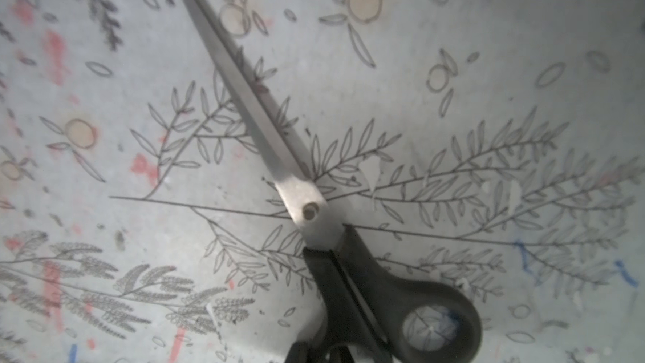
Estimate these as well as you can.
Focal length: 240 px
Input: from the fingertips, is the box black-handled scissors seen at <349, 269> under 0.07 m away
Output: Yes
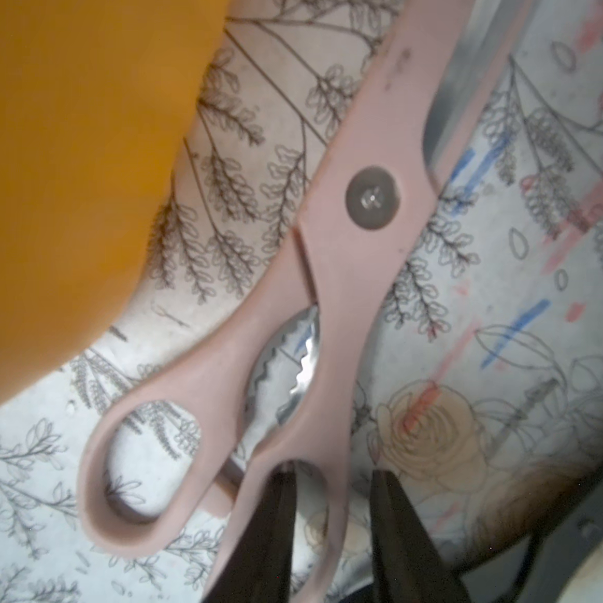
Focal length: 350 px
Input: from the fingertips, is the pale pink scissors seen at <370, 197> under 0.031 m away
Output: No
